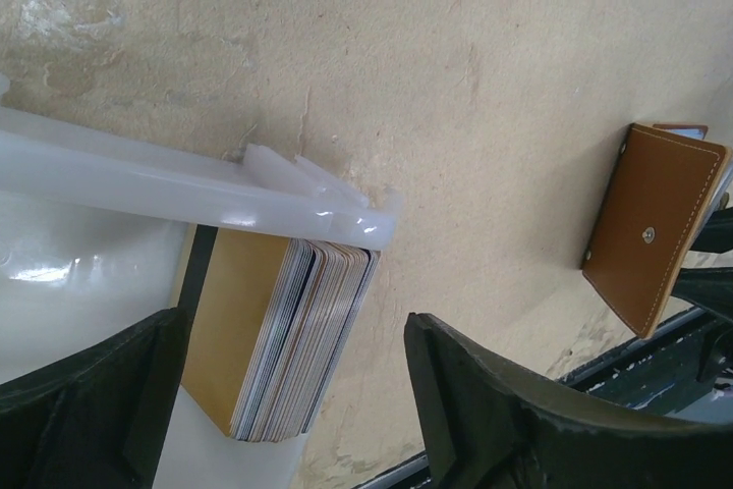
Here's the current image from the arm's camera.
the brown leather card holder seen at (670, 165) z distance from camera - 22.4cm
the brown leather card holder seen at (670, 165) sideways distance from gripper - right: 19.0cm
